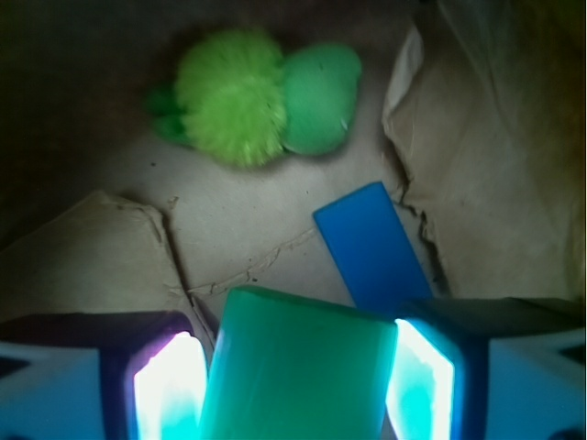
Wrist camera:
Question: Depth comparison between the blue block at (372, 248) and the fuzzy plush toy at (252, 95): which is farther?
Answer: blue block

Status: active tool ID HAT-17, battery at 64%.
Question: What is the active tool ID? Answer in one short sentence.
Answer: The active tool ID is HAT-17.

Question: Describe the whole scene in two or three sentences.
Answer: A green block is at the bottom of the view, between the two sides of a gripper that are brightly lit. Beyond it, a blue block and a fuzzy green toy lie on a creased, brown paper-like surface. The edges of the scene are dim.

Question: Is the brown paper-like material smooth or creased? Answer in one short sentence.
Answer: It is creased.

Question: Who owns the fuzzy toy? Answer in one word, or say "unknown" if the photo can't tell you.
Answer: Unknown

